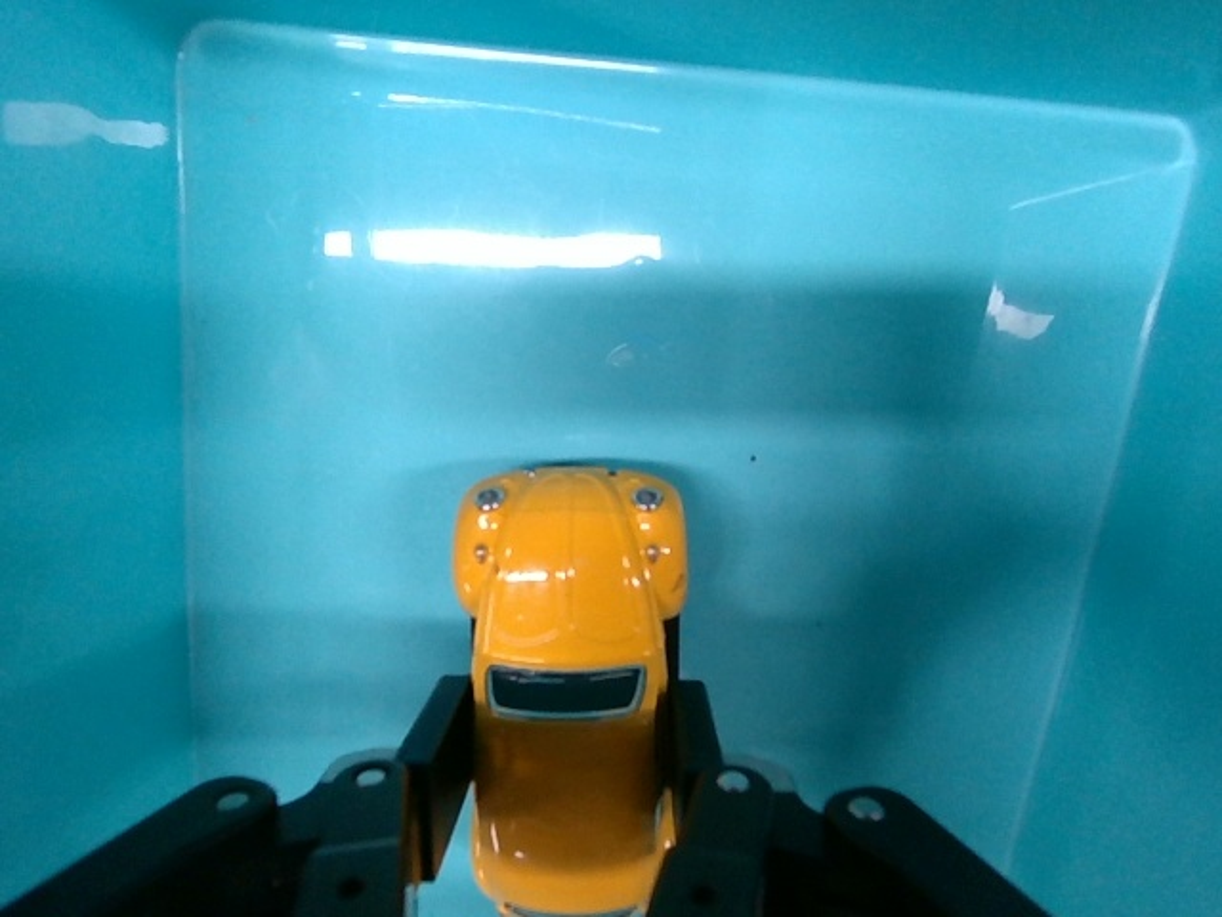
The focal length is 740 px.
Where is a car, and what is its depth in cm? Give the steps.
Location: (564, 585)
Endpoints: (472, 691), (673, 691)
Span in pixels = 673 − 472 = 201 px
Physical span ≈ 3.8 cm
Distance from the camera = focal length × physical span ÷ span in pixels = 740 × 3.8 ÷ 201 = 14.0 cm
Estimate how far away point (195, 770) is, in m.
0.199
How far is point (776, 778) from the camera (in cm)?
13.7
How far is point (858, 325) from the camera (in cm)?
17.0
